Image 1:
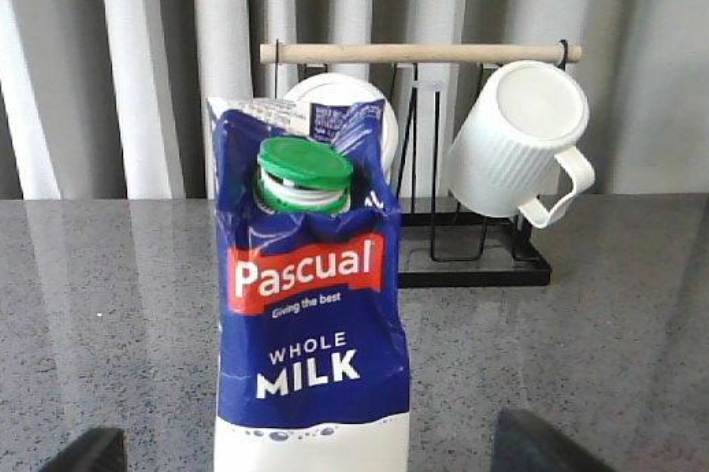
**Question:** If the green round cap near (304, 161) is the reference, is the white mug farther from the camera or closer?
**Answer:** farther

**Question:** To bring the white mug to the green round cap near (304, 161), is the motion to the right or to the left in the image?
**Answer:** left

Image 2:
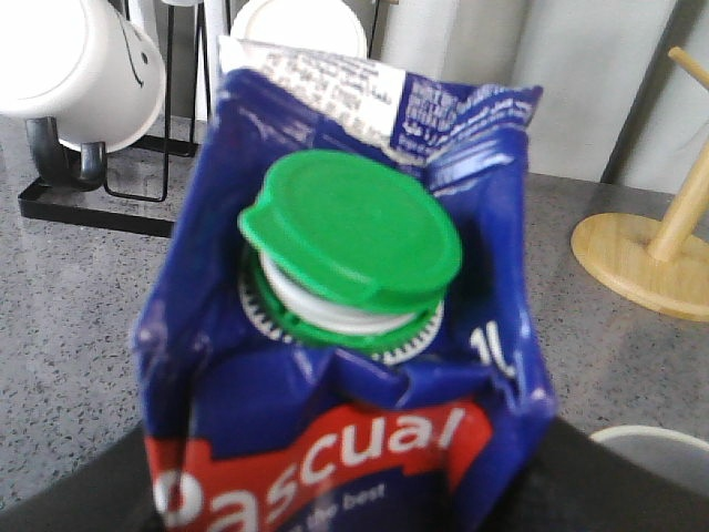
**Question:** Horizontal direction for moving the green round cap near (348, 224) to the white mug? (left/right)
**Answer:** left

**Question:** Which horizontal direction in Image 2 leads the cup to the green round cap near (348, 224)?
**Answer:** left

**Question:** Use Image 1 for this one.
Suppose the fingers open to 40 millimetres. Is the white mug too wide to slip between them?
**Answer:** yes

